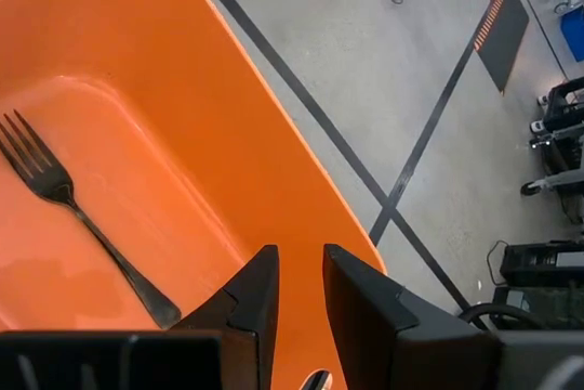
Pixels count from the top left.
Do the gripper's fingertips sit within 5.5 cm of the orange bin seen at (251, 129), measured in a straight line? (yes/no)
no

Which vertical direction in the image is the black fork seen at (79, 217) from the orange bin seen at (251, 129)? Answer up or down.
down

Taking the black fork seen at (79, 217) as the fixed target, in which direction, right or left, must the orange bin seen at (251, 129) travel within the frame?
left

